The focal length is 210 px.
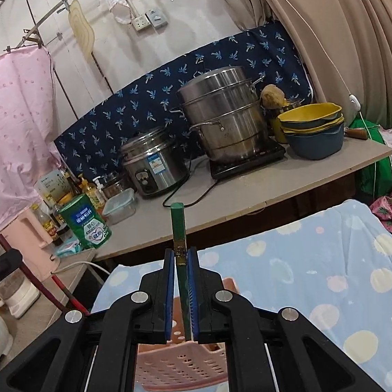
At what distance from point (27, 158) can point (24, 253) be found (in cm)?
60.8

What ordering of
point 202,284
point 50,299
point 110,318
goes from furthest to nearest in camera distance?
point 50,299 > point 202,284 > point 110,318

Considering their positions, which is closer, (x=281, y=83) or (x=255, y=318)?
(x=255, y=318)

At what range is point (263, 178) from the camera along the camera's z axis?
25.94 inches

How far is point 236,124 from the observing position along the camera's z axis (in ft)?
2.204

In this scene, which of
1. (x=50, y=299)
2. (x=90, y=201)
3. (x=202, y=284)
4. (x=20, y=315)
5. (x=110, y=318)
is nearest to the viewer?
(x=110, y=318)

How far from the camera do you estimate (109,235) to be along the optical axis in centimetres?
73.9

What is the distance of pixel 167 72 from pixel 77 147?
0.678 meters

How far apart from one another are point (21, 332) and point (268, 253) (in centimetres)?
68.2

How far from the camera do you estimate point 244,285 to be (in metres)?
0.363

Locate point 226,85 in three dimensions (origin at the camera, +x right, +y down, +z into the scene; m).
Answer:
(0.105, -0.356, 0.620)

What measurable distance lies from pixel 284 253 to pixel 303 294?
0.361ft

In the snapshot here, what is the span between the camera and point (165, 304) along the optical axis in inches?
2.93

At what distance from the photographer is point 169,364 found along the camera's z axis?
0.175 meters

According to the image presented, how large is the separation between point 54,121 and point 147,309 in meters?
1.434

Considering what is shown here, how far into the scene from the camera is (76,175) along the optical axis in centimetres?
116.0

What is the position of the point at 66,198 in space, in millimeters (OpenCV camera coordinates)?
(-700, 9, 1008)

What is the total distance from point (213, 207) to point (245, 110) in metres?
0.343

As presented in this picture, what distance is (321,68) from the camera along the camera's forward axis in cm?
73.5

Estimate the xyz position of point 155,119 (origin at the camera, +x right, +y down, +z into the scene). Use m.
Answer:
(-0.204, -0.389, 1.027)

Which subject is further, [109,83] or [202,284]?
[109,83]

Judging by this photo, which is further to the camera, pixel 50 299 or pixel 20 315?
pixel 20 315

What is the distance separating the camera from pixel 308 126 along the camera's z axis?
549mm
